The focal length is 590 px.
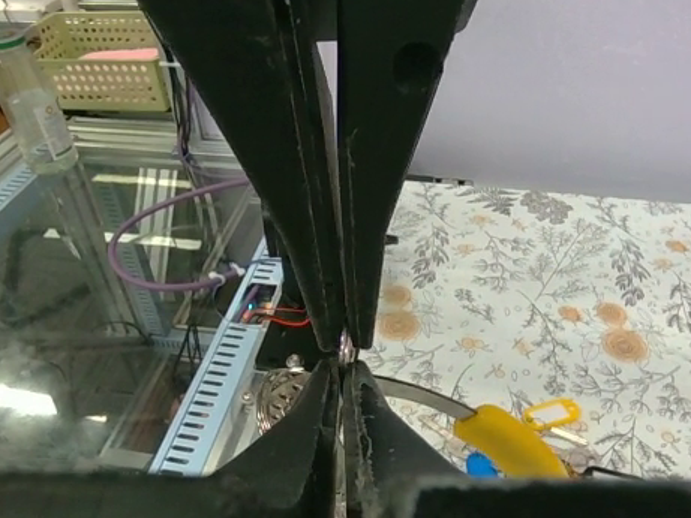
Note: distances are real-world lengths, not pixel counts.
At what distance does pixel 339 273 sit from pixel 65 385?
45.4 cm

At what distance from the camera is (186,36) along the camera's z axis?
87 millimetres

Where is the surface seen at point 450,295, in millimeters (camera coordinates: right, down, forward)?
(102, 36, 572)

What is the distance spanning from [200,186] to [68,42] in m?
0.558

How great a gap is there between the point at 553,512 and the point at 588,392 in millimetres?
492

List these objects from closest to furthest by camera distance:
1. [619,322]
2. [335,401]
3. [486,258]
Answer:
[335,401], [619,322], [486,258]

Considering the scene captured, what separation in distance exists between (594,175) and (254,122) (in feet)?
2.445

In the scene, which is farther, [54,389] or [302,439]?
[54,389]

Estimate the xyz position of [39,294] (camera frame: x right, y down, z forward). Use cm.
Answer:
(-31.3, 3.6, 59.6)

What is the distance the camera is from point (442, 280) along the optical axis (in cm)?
59.1

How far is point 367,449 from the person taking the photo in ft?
0.283

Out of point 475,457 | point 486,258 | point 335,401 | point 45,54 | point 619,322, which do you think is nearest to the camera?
point 335,401

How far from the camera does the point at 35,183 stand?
765 millimetres

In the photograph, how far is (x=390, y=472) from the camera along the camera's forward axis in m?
0.076

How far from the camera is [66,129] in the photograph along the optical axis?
76.7 cm

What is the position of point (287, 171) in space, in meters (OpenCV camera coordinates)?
(-0.011, -0.016, 0.108)

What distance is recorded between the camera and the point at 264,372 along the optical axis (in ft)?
1.652

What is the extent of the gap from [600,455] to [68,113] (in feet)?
2.895

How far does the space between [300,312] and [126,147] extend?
0.431 metres

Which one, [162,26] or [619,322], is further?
[619,322]

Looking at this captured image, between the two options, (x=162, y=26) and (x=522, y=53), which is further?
(x=522, y=53)

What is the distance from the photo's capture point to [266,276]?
60.2 centimetres

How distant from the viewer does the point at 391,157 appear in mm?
107
